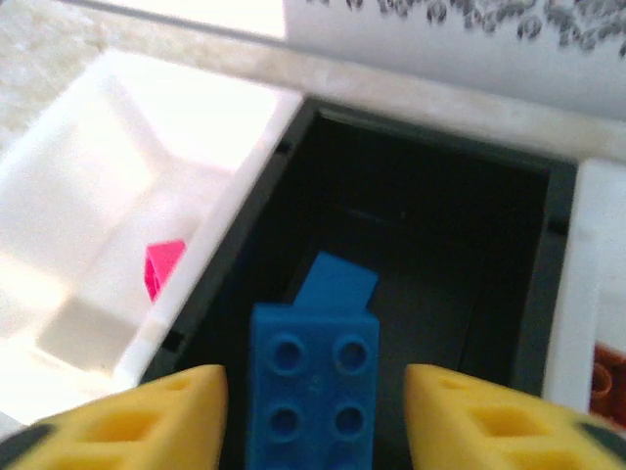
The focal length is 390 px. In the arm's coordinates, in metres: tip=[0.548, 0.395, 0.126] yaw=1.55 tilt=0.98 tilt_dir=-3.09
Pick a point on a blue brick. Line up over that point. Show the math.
Blue brick: pixel (313, 363)
Spot straight below the gripper: (315, 384)
Offset right in the image ≈ 0.001 m
Offset up in the image ≈ 0.001 m
Image right, in the arm's axes = (cos(yaw), sin(yaw)) = (cos(1.55), sin(1.55)) = (0.021, 1.000)
Image up, in the arm's axes = (-sin(yaw), cos(yaw)) = (-1.000, 0.021)
Move = offset right * image right + offset up * image up = 0.001 * (0.021, 1.000) + 0.001 * (-1.000, 0.021) = (-0.001, 0.001) m
Target = tip + move = (0.548, 0.395) + (-0.001, 0.001) = (0.547, 0.396) m
Distance to move = sqrt((-0.001)^2 + 0.001^2) = 0.001 m
Lined up already (within 0.02 m)? 0.001 < 0.02, so yes
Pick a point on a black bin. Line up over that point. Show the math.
Black bin: pixel (440, 246)
Spot straight below the gripper: (315, 384)
Offset right in the image ≈ 0.063 m
Offset up in the image ≈ 0.091 m
Image right, in the arm's axes = (cos(yaw), sin(yaw)) = (cos(1.55), sin(1.55)) = (0.021, 1.000)
Image up, in the arm's axes = (-sin(yaw), cos(yaw)) = (-1.000, 0.021)
Move = offset right * image right + offset up * image up = 0.063 * (0.021, 1.000) + 0.091 * (-1.000, 0.021) = (-0.090, 0.065) m
Target = tip + move = (0.548, 0.395) + (-0.090, 0.065) = (0.458, 0.460) m
Distance to move = sqrt((-0.090)^2 + 0.065^2) = 0.111 m
Lined up already (within 0.02 m)? 0.111 >= 0.02, so no
